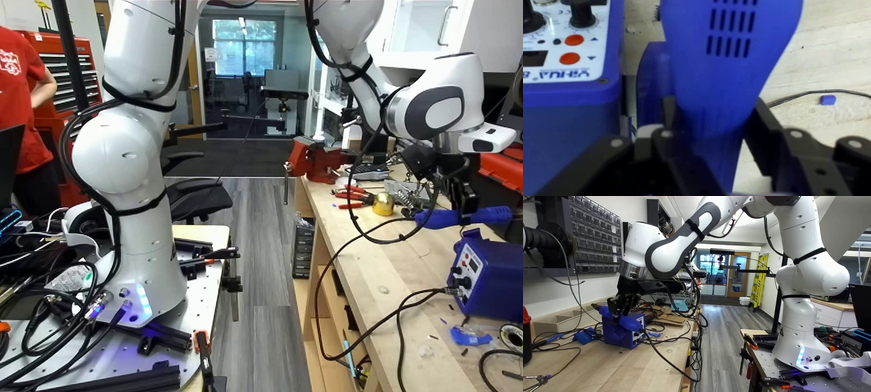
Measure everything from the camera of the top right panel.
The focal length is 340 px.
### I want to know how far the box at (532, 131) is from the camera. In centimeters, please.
18cm

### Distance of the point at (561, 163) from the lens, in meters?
0.21m

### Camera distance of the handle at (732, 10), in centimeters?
12cm

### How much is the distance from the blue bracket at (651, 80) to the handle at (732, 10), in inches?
4in

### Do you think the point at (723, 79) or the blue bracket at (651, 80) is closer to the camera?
the point at (723, 79)

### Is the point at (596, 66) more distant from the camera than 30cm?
no

